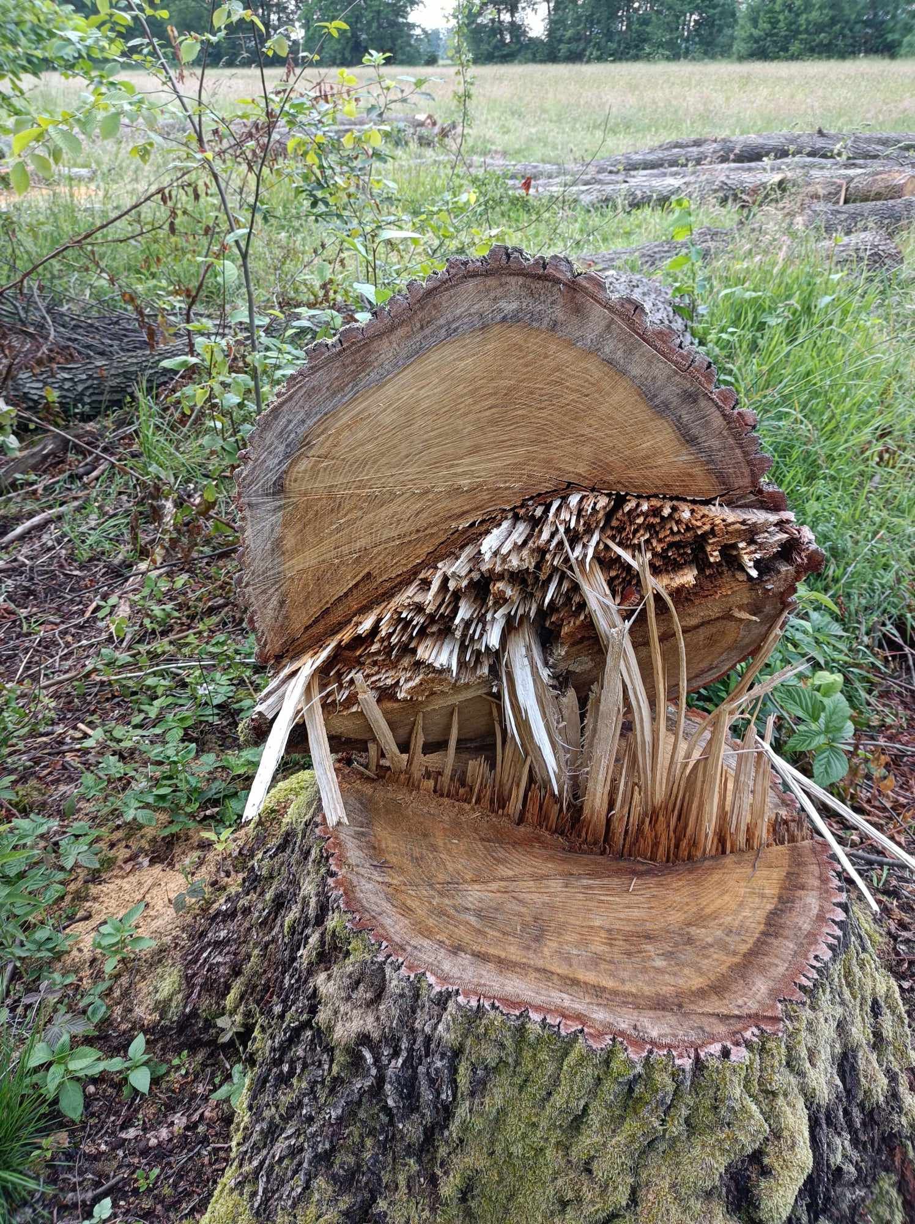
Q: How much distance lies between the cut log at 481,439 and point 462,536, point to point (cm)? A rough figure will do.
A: Straight line: 11 cm.
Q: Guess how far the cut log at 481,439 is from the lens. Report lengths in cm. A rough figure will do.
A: That's 97 cm.
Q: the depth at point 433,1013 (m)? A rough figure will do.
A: Estimated at 0.84 m.
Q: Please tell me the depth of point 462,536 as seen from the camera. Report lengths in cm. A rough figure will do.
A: The depth is 98 cm.
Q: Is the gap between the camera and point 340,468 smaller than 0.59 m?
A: Nope
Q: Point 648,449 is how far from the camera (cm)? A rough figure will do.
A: The camera is 97 cm from point 648,449.
